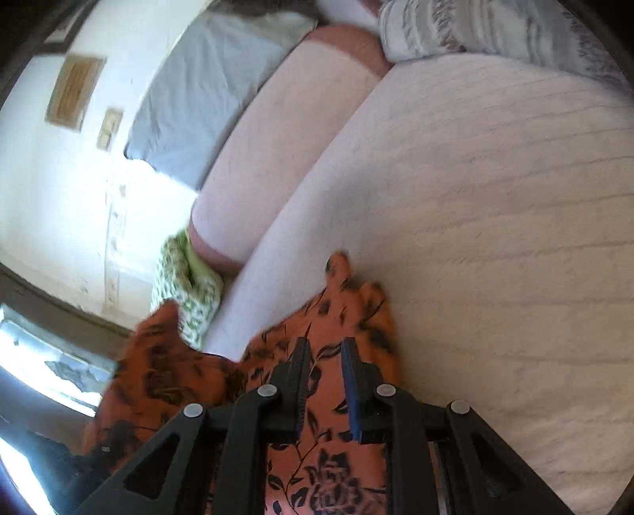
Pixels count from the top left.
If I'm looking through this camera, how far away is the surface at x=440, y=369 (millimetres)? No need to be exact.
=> 155 mm.
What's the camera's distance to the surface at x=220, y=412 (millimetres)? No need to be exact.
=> 69 mm.
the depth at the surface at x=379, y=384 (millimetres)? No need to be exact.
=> 80 mm.
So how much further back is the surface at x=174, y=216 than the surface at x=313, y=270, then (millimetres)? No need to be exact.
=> 529 mm.
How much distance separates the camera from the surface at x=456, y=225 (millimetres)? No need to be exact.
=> 183 mm.
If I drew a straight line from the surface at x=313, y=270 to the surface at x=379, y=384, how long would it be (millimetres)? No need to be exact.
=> 271 mm.
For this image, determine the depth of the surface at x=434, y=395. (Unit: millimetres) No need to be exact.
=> 150 mm.
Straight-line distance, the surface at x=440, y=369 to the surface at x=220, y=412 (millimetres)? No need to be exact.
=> 150 mm.
